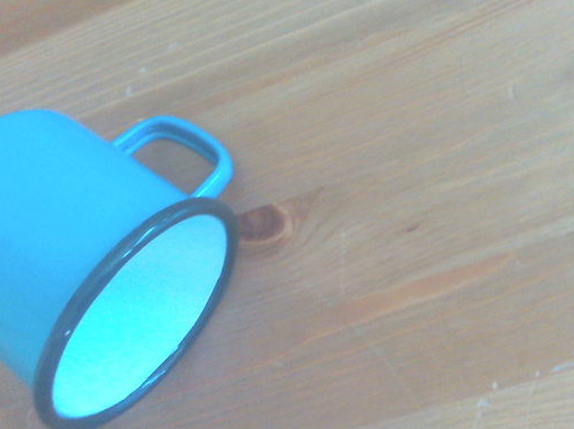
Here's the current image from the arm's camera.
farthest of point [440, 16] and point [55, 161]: point [440, 16]
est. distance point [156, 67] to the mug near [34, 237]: 11.9 cm
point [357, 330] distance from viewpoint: 27.1 cm
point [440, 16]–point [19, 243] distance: 18.2 cm
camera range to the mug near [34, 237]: 21.2 cm
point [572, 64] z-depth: 26.3 cm
